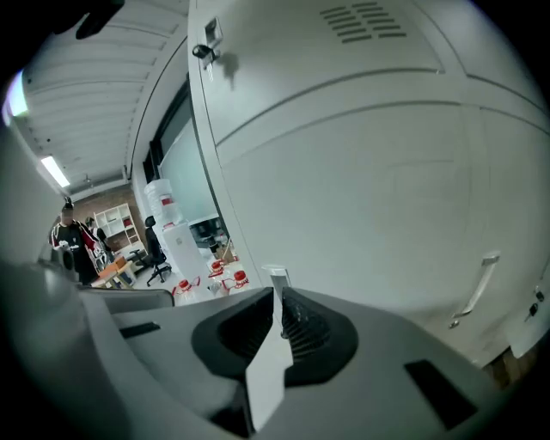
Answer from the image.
Q: Tell me the distance between the camera and the spot at (x=278, y=167).
A: 11.8cm
Q: camera to the spot at (x=244, y=189) distance pls
A: 14.5cm
Q: What's the distance to the spot at (x=282, y=147) from the camera position?
A: 10.9cm
Q: I want to know how far the spot at (x=203, y=215) is from the camera.
A: 152.6cm
Q: The spot at (x=176, y=229) and the spot at (x=282, y=147): distance?
A: 132.2cm
Q: Estimate the true distance between the spot at (x=278, y=167) and the spot at (x=281, y=262).
A: 11.1cm
Q: Which one is deeper in the image, the spot at (x=176, y=229) or the spot at (x=281, y=262)?
A: the spot at (x=176, y=229)
